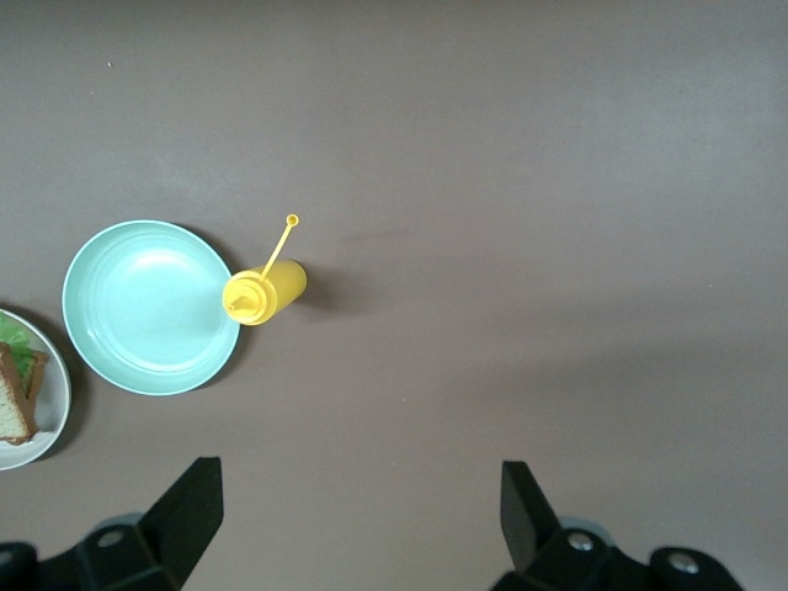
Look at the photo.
### How much does the wrist need to advance for the fingertips to be even with the yellow squeeze bottle? Use m. Digits only.
0.241

### Which way to the yellow squeeze bottle from the tool tip, left or right?
left

### For the gripper to line up with the yellow squeeze bottle, what vertical move in the gripper frame is needed? Use m. Digits only. Use signs: + is down.
-0.037

